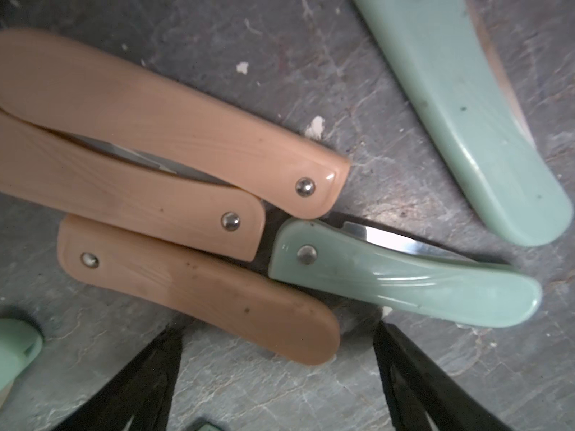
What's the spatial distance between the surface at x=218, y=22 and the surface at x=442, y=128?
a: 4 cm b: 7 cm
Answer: b
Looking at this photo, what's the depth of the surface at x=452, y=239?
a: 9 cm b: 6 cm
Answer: a
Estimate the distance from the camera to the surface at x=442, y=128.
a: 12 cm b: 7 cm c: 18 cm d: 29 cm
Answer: b
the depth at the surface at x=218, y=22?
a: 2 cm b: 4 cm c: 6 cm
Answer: c
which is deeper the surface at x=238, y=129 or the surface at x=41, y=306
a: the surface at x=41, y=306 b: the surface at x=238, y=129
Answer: a
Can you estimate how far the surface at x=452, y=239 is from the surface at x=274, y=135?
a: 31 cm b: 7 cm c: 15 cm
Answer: b
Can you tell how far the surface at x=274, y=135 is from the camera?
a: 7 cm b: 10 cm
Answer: a
